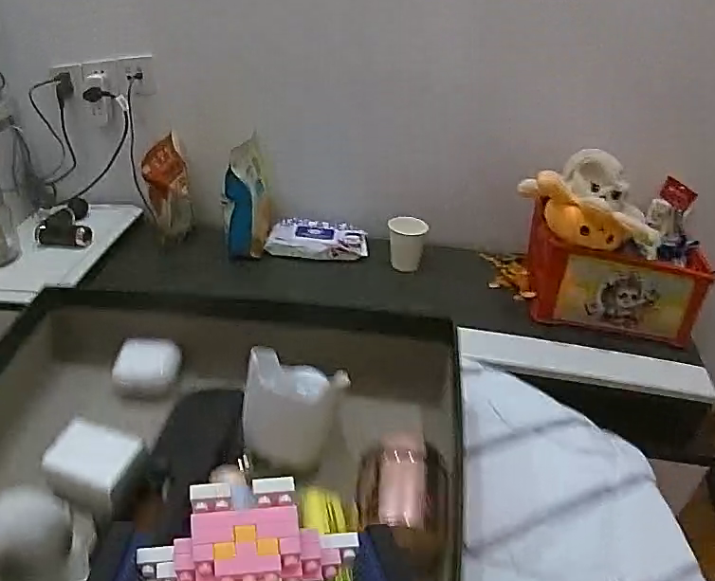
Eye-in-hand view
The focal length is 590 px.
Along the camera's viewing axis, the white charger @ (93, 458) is 28.3 cm out.
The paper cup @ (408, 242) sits 109.7 cm from the camera.
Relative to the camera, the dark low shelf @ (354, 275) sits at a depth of 110.6 cm.
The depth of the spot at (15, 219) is 116.9 cm.
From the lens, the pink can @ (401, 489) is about 25.8 cm away.
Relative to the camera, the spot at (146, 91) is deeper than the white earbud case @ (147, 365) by 77.8 cm.
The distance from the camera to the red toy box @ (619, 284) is 95.5 cm.
